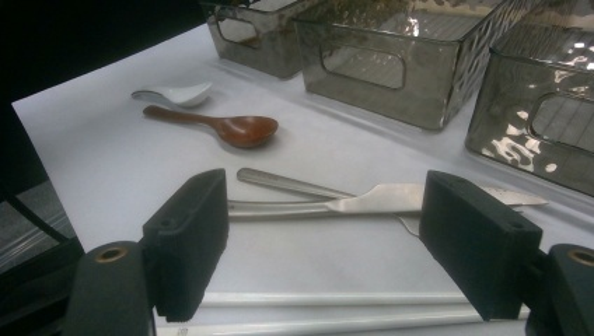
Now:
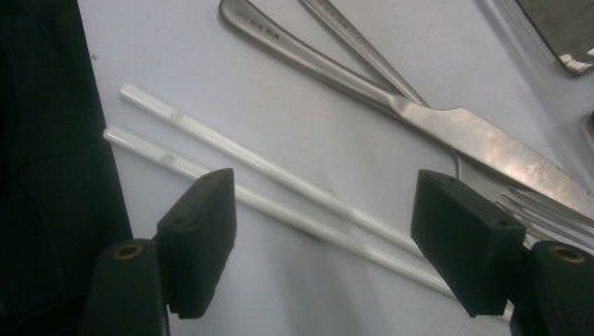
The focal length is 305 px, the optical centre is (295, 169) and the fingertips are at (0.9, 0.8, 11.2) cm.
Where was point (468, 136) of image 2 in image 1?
[393, 199]
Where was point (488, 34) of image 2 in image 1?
[371, 136]
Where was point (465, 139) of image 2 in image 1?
[393, 201]
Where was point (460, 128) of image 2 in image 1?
[384, 197]
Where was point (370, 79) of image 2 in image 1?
[307, 200]
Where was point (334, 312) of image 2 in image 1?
out of view
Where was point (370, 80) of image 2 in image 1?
[307, 201]
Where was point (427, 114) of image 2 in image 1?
[357, 200]
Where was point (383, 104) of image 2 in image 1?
[324, 211]
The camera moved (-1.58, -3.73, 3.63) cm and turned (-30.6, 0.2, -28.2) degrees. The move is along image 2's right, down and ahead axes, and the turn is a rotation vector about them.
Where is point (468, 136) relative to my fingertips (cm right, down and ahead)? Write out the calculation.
In image 1: (393, 199)
Lens distortion: small
Without the rotation = (393, 199) rotated by (30.6, -0.2, 28.2) degrees = (411, 82)
Shift in x = 411 - 468 = -57 px
Pixels from centre = 411 - 295 = 116 px
Depth = (focal length * move right - pixels from centre * move ahead) / shift = (305 * (-1.58) - 116 * 3.63) / (-57) = (-481.9 - 421.08) / (-57) = -902.98 / (-57) = 15.8 cm
Right of the camera = (x - centre x) * depth / focal length = (468 - 295) * 15.8 / 305 = 9.0 cm
Down from the camera = (y - centre y) * depth / focal length = (136 - 169) * 15.8 / 305 = -1.7 cm
From the fingertips = (right, down, depth) - fingertips = (9.0, -1.7, 15.8) - (0.9, 0.8, 11.2) = (8.1, -2.5, 4.6) cm
Is that point where the fingertips would close? no
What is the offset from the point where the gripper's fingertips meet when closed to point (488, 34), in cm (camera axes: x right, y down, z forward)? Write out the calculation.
In image 1: (371, 136)
Lens distortion: small
Without the rotation = (371, 136) rotated by (30.6, -0.2, 28.2) degrees = (437, 3)
Shift in x = 437 - 488 = -51 px
Pixels from centre = 437 - 295 = 142 px
Depth = (focal length * move right - pixels from centre * move ahead) / shift = (305 * (-1.58) - 142 * 3.63) / (-51) = (-481.9 - 515.46) / (-51) = -997.36 / (-51) = 19.6 cm
Right of the camera ~ 12.5 cm
Down from the camera ~ -8.8 cm
From the fingertips = (right, down, depth) - fingertips = (12.5, -8.8, 19.6) - (0.9, 0.8, 11.2) = (11.6, -9.6, 8.4) cm
Is that point where the fingertips would close? no
